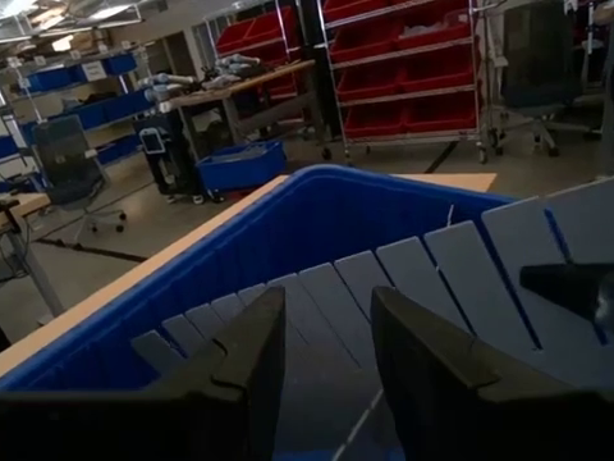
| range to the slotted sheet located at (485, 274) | 24.1 cm |
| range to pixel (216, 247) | 45.7 cm |
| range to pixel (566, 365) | 24.2 cm |
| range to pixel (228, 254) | 47.0 cm |
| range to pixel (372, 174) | 60.7 cm |
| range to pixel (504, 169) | 302.7 cm |
